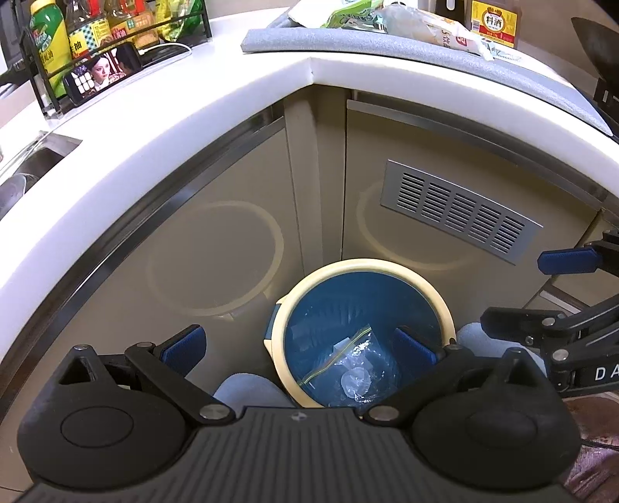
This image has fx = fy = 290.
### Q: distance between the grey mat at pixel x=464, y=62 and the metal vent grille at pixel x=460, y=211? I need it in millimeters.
200 millimeters

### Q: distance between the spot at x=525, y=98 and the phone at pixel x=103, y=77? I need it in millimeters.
679 millimeters

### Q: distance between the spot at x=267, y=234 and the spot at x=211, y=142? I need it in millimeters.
173 millimeters

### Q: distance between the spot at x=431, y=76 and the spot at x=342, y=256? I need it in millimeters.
400 millimeters

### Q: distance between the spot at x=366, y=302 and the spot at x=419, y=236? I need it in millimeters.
189 millimeters

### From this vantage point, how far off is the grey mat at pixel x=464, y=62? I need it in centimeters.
23.7 centimeters

